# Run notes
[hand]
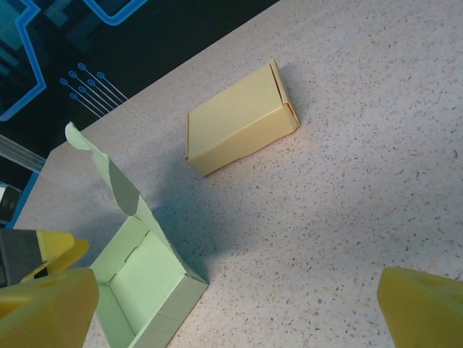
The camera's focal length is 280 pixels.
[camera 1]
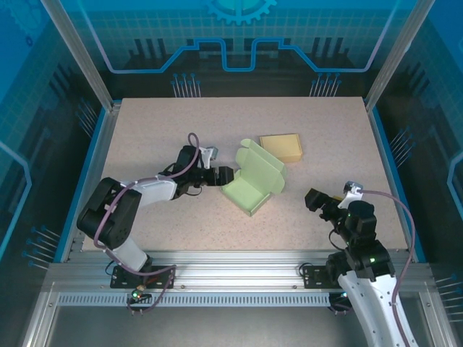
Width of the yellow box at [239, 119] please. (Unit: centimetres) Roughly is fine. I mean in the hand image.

About 15 cm across.

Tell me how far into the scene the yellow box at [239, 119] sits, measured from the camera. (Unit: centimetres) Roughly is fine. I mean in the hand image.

36 cm.

